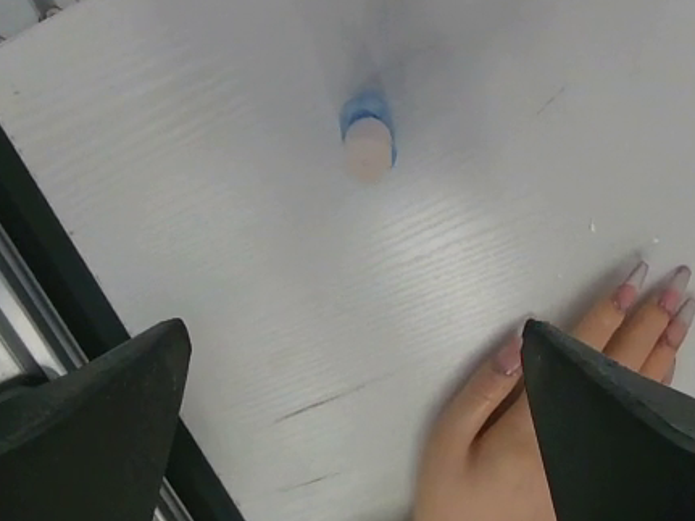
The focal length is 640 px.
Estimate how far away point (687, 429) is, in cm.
8.4
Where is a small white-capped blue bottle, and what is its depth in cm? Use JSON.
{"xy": [368, 136], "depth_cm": 20.4}
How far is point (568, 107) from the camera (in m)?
0.264
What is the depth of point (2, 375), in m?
0.308
